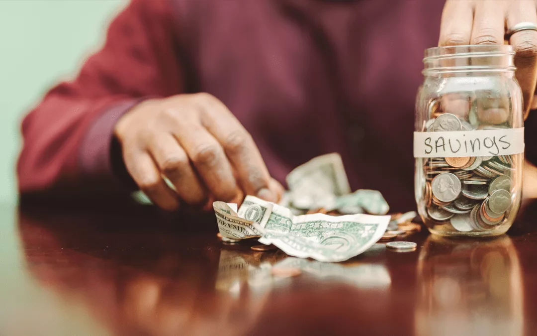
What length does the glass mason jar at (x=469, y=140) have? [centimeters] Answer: 13.8 cm
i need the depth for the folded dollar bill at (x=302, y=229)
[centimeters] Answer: 52.1 cm
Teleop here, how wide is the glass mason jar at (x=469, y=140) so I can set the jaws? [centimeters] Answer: 7.9 cm
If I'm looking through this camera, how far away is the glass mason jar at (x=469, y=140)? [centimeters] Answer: 49.9 cm
